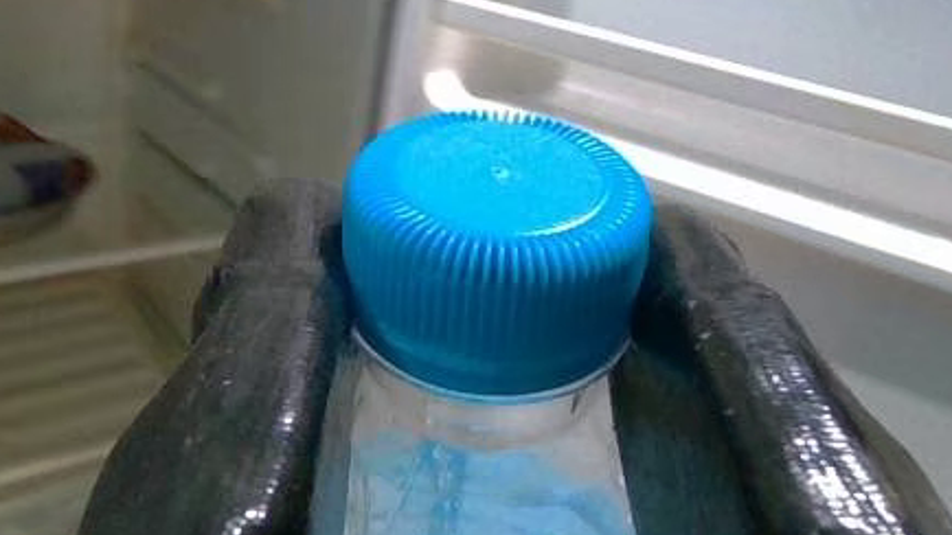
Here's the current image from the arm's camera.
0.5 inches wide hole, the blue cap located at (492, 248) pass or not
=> No
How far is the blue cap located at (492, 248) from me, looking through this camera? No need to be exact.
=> 3 inches
